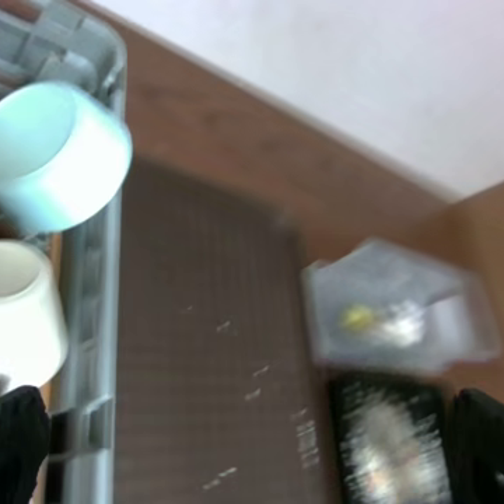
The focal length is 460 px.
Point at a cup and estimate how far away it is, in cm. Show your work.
Position in the image: (51, 149)
Endpoints: (0, 209), (97, 102)
Span in the image = √((97 − 0)² + (209 − 102)²) = 144 px
Actual span ≈ 10.4 cm
Distance from the camera = focal length × actual span ÷ span in the image = 460 × 10.4 ÷ 144 = 33.2 cm
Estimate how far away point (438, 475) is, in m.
0.65
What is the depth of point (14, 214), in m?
0.33
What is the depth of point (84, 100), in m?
0.33
